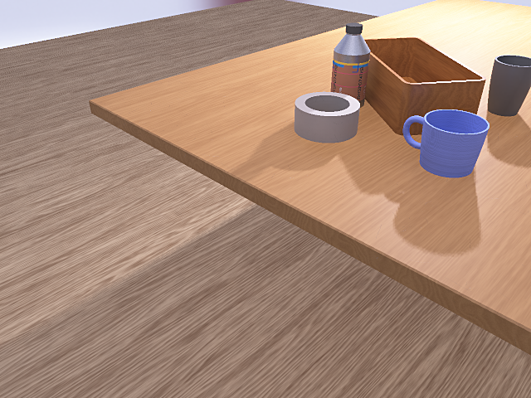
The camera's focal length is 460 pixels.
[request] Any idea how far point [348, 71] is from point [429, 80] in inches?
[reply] 8.1
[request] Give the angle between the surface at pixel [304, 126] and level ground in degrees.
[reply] 90
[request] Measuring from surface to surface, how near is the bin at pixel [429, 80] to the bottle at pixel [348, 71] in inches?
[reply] 0.3
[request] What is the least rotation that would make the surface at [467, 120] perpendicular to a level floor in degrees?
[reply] 3
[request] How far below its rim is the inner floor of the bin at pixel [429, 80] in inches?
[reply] 3.3
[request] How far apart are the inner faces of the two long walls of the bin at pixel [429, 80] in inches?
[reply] 5.2
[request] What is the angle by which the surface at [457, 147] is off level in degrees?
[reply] 86
